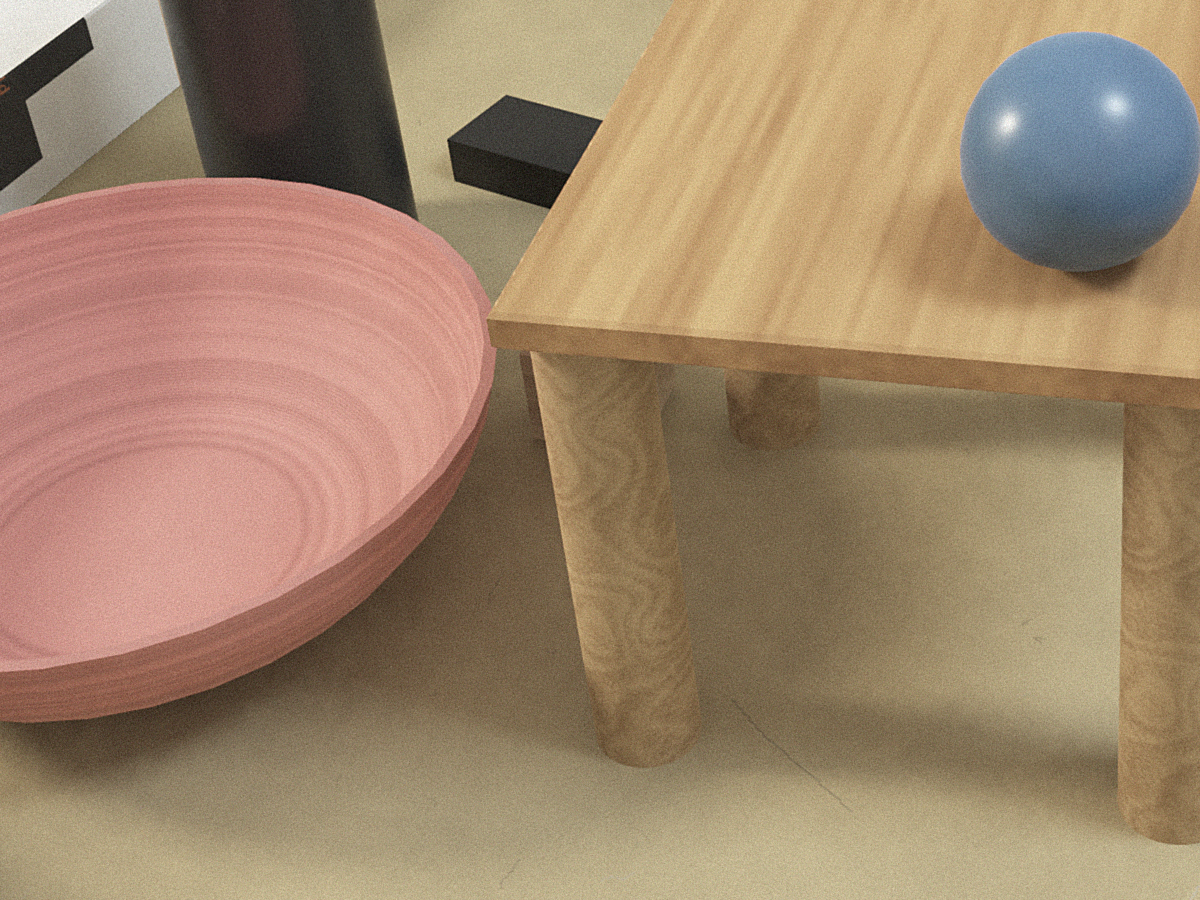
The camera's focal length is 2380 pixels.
sensor-to-ball at (1080, 151) distance ... 14.9 inches
Euclidean the ball at (1080, 151)–point (1082, 321) ... 1.2 inches
depth of point (735, 380) ... 21.7 inches
